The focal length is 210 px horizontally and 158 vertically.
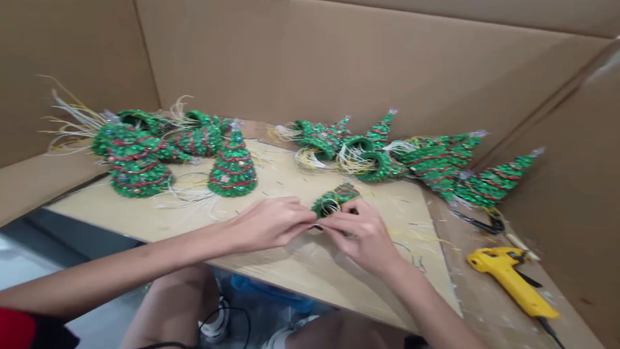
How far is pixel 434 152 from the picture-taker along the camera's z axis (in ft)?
1.83

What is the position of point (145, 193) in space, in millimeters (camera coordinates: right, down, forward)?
(-296, 46, 346)

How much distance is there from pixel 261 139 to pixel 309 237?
0.41 metres

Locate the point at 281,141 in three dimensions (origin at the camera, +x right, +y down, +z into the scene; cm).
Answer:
(-9.0, -13.4, 63.9)

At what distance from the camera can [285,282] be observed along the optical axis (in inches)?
11.89

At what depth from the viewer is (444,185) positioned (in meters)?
0.56

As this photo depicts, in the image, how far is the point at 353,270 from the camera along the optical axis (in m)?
0.34

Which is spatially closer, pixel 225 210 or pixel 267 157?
pixel 225 210

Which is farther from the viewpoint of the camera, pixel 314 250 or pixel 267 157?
pixel 267 157

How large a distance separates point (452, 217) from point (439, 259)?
0.16m

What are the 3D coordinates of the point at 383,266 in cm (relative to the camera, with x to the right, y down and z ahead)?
(8.4, 14.2, 26.9)

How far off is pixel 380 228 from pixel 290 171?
0.998 ft

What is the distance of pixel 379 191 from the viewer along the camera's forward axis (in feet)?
1.82

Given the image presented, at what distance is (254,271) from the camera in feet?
0.99

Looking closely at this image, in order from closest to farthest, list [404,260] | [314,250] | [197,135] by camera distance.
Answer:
[404,260] < [314,250] < [197,135]

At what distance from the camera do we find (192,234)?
232 millimetres

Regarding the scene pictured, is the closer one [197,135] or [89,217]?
[89,217]

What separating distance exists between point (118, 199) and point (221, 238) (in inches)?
10.64

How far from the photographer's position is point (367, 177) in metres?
0.55

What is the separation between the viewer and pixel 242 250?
0.776ft

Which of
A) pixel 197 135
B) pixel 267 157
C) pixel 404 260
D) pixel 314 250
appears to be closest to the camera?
pixel 404 260

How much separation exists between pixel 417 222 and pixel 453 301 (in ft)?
0.58

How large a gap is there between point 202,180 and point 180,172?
6.0 cm
